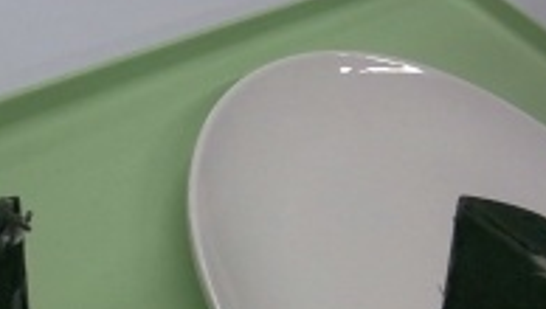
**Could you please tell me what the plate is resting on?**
The plate is resting on a green tray.

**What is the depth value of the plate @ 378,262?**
0.247 m

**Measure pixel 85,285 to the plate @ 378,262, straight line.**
0.118 m

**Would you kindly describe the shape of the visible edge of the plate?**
The visible edge of the plate is smoothly curved.

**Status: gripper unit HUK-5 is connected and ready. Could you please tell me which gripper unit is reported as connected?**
The gripper unit reported as connected is HUK-5.

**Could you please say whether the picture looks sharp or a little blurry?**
The picture looks a little blurry.

